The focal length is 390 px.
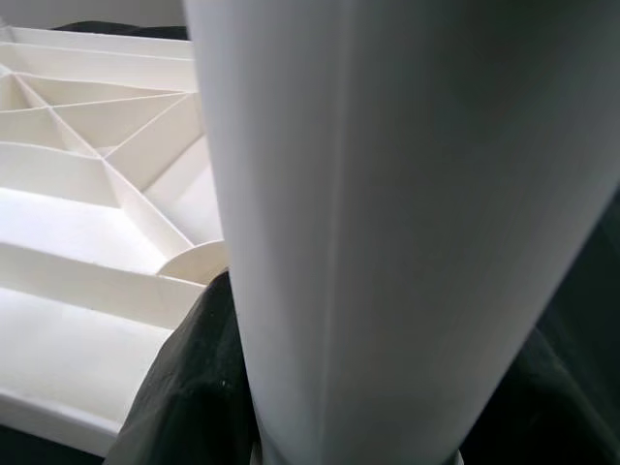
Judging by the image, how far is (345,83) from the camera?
3.6cm

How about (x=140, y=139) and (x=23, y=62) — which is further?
(x=23, y=62)

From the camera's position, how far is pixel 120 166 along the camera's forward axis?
194 millimetres

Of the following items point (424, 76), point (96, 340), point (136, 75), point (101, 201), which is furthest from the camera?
point (136, 75)

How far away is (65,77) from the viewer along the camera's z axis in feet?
0.931

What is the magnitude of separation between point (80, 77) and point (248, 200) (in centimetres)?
30.4

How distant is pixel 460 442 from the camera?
0.207 feet

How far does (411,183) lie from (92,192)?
0.616 feet

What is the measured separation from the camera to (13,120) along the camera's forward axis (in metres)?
0.206

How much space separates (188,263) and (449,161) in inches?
4.43

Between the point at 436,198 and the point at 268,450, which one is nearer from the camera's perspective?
the point at 436,198

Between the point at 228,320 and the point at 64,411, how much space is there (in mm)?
59

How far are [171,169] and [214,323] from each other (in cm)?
16.3

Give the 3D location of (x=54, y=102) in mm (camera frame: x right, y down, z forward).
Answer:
(-173, -86, 265)

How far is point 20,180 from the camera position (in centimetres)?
19.1

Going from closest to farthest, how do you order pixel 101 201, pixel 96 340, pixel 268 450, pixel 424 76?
pixel 424 76 → pixel 268 450 → pixel 96 340 → pixel 101 201

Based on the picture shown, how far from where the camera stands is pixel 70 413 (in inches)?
3.62

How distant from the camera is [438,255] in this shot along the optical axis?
0.044 metres

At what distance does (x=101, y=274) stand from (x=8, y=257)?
1.49 inches

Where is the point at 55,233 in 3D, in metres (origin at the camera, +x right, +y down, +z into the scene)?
(-0.110, 0.003, 0.169)

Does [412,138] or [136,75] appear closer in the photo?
[412,138]

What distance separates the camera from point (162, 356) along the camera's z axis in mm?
67

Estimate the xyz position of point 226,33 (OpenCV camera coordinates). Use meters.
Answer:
(-0.008, -0.020, 0.039)
